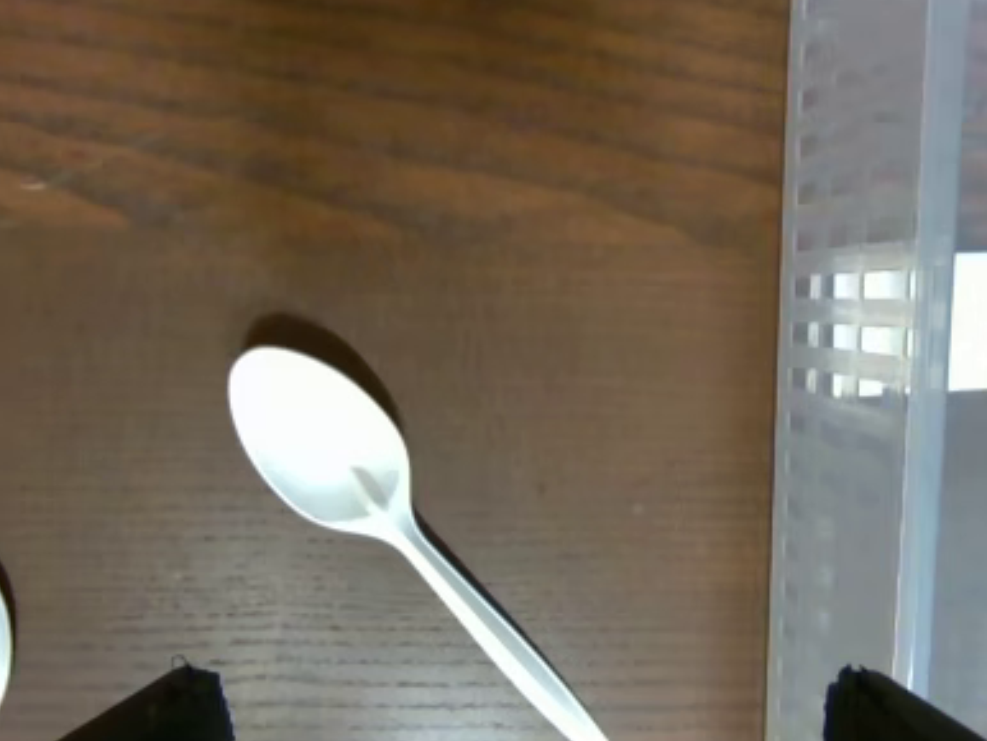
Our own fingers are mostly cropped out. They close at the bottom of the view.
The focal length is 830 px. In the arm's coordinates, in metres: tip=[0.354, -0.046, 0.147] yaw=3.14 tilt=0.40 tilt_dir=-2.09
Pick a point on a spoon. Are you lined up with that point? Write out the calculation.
Spoon: pixel (320, 440)
Where the gripper would land: (409, 478)
Offset right in the picture ≈ -0.025 m
Offset up in the picture ≈ 0.012 m
Picture right, in the arm's axes = (cos(yaw), sin(yaw)) = (cos(3.14), sin(3.14)) = (-1.000, 0.002)
Picture up, in the arm's axes = (-sin(yaw), cos(yaw)) = (-0.002, -1.000)
Move = offset right · picture right + offset up · picture up = -0.025 · (-1.000, 0.002) + 0.012 · (-0.002, -1.000) = (0.025, -0.012) m
Target = tip + move = (0.354, -0.046) + (0.025, -0.012) = (0.379, -0.058) m
Length of the move = √(0.025² + (-0.012)²) = 0.028 m
Lined up (within 0.02 m)? 0.028 ≥ 0.02, so no
